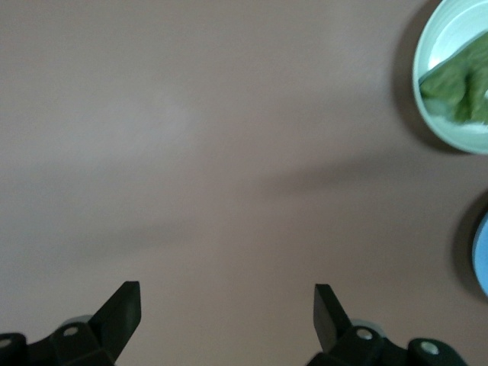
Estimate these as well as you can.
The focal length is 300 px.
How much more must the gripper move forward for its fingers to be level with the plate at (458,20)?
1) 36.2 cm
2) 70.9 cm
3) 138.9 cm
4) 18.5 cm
4
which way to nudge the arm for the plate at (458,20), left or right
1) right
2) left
1
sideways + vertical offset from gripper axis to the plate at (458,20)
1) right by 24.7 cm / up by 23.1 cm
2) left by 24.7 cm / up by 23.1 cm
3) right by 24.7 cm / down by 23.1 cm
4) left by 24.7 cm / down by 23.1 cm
1
